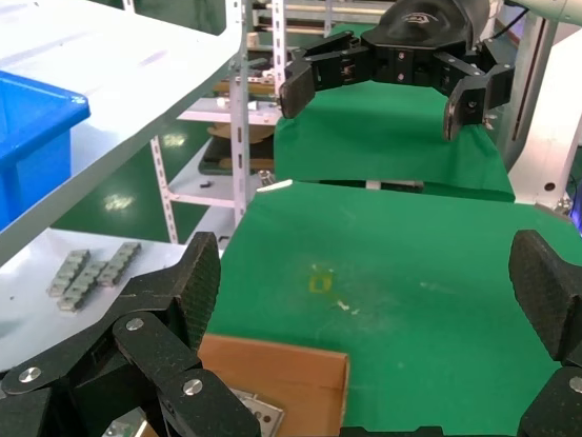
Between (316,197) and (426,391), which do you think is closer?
(426,391)

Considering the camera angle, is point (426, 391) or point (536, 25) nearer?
point (426, 391)

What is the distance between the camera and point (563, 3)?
502 millimetres

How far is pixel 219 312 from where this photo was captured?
2.079 feet

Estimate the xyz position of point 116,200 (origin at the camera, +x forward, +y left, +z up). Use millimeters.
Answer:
(2555, 934, 97)

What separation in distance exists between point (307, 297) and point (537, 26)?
151.0 centimetres

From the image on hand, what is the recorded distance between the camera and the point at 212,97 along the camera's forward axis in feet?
5.608

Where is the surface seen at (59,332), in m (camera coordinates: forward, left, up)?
(0.772, 0.371, -0.184)

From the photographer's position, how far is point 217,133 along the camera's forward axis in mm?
2223

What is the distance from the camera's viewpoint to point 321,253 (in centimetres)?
74.2

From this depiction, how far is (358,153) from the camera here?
4.724 ft

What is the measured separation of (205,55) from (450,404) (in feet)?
1.802

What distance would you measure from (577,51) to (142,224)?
2.048m

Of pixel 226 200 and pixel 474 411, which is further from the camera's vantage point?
pixel 226 200

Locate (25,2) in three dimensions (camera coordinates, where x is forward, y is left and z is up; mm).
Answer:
(718, 396, 325)

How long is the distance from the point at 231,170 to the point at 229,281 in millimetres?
1336

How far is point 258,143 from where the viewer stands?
1961 mm

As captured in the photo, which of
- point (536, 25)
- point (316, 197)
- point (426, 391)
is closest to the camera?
point (426, 391)

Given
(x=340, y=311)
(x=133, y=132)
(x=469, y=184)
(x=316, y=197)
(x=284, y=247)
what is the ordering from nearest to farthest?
(x=133, y=132) < (x=340, y=311) < (x=284, y=247) < (x=316, y=197) < (x=469, y=184)

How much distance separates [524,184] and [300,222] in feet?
4.792

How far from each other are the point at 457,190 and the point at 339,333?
37.86 inches

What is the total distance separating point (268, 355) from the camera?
521 millimetres

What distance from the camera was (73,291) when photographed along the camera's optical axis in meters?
0.827
